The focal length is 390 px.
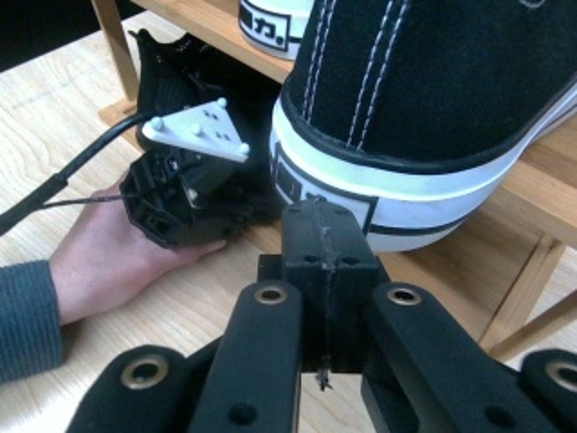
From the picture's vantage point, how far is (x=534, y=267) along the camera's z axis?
348 millimetres

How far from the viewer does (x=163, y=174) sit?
0.850ft

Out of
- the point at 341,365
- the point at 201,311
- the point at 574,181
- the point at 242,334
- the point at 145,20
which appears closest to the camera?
the point at 242,334

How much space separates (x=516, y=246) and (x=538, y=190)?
0.786ft

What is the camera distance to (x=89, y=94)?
474 millimetres

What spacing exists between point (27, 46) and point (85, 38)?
0.164 m

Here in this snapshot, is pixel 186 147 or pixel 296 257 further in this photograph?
pixel 186 147

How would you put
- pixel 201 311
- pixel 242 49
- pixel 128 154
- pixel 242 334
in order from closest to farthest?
1. pixel 242 334
2. pixel 242 49
3. pixel 201 311
4. pixel 128 154

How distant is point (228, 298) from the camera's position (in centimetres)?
32.4

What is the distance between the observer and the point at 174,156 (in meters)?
0.260

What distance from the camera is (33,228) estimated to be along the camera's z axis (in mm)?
355

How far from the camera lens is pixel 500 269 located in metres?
0.349

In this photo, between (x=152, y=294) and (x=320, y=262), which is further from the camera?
(x=152, y=294)

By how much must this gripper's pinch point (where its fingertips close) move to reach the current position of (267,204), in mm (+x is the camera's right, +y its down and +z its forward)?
(-23, -17, 227)

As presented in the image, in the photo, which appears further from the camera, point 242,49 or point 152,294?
point 152,294

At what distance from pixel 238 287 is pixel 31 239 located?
0.649ft

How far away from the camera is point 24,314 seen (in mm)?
241

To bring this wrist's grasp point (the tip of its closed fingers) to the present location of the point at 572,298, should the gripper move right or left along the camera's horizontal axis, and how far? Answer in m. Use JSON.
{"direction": "right", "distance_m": 0.151}

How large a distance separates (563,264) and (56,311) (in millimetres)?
415

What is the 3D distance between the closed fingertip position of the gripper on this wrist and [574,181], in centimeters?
12.6

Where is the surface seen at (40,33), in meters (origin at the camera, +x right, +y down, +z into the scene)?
(-0.409, -0.302, 0.627)

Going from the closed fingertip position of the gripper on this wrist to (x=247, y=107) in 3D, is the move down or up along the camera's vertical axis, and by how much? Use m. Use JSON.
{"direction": "up", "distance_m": 0.091}

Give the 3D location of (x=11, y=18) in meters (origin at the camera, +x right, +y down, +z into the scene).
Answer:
(-0.439, -0.314, 0.601)

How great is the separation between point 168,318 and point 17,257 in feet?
0.502

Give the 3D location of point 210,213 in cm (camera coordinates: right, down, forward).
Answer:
(-5.5, -0.2, 27.2)

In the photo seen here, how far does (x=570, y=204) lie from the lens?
0.152 metres

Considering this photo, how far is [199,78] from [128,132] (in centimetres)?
17.4
